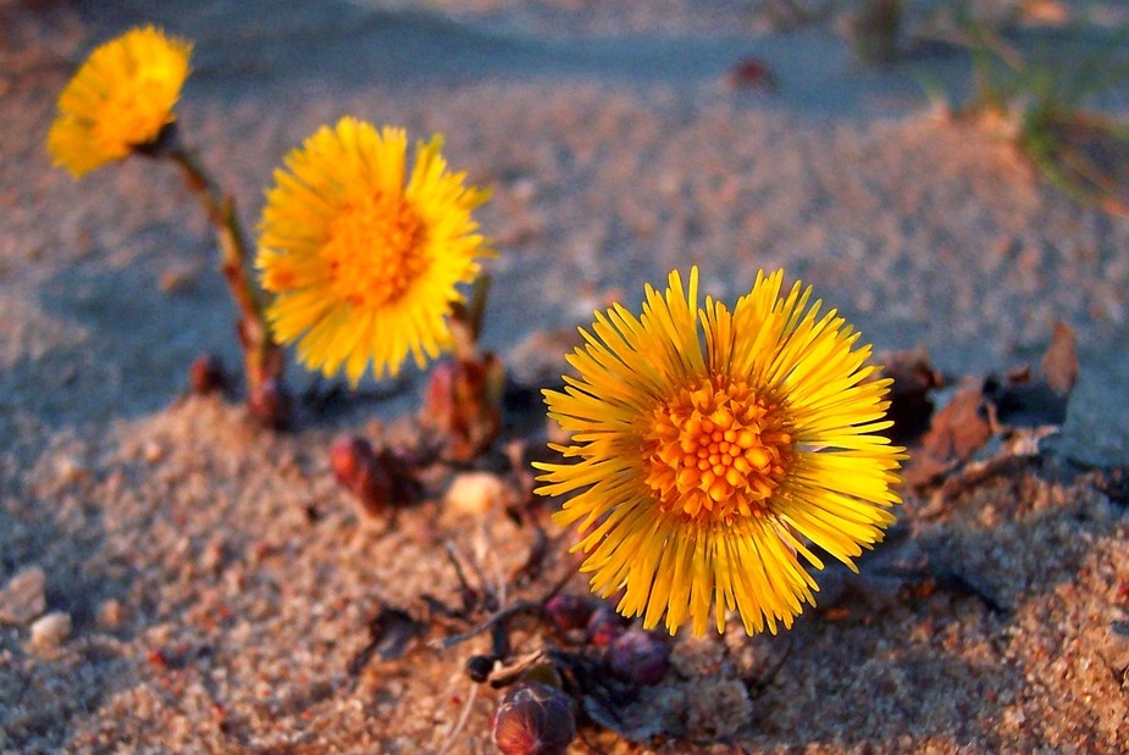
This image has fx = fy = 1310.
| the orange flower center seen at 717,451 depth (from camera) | 9.7 cm |
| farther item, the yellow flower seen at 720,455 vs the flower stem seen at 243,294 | the flower stem |
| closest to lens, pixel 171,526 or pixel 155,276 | pixel 171,526 |
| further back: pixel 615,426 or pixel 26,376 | pixel 26,376 |
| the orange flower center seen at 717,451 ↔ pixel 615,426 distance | 0.8 cm |
